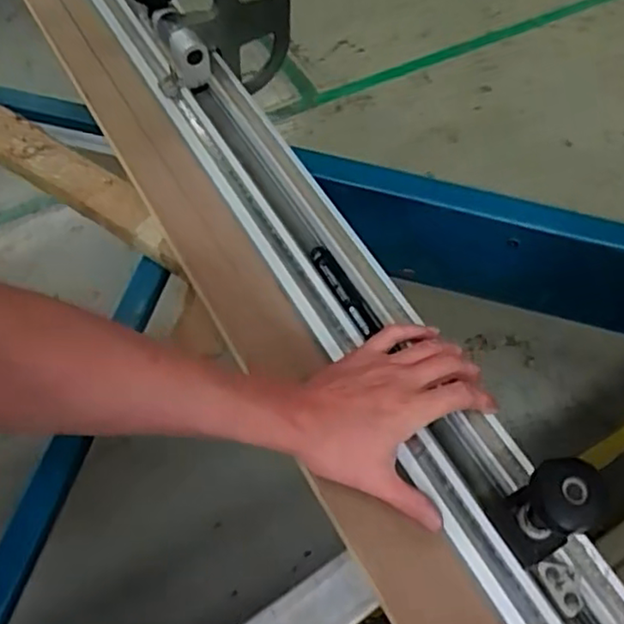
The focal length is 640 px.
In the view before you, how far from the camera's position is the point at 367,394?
48.5cm

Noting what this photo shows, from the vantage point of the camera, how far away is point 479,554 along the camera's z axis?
0.466 metres

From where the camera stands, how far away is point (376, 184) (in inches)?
45.15

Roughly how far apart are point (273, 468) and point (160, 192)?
31.86 inches

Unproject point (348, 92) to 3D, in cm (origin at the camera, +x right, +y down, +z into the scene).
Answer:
(12.3, -73.9, 216.0)

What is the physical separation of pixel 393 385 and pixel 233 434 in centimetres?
12.7

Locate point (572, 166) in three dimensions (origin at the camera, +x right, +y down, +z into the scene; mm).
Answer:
(824, -459, 1998)

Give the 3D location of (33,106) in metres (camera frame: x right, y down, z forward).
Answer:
(-0.368, -0.272, 0.873)

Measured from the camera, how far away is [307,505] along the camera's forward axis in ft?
4.474

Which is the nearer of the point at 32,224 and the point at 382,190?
the point at 382,190

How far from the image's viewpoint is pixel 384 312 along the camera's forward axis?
560 mm

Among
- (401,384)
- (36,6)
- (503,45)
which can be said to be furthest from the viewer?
(503,45)

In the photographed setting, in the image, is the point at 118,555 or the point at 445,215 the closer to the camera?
the point at 445,215

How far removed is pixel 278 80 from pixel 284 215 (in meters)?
1.560

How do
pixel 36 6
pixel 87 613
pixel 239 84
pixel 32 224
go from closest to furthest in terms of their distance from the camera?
1. pixel 239 84
2. pixel 36 6
3. pixel 87 613
4. pixel 32 224

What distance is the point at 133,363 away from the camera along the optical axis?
0.425 metres

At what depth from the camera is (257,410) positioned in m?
0.459

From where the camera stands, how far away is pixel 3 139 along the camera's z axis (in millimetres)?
780

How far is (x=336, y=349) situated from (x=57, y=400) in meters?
0.233

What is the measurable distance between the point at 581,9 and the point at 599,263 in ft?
5.919

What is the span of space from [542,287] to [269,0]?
2.482ft

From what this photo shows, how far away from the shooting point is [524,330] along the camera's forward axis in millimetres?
1657

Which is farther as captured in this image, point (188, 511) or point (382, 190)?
point (188, 511)
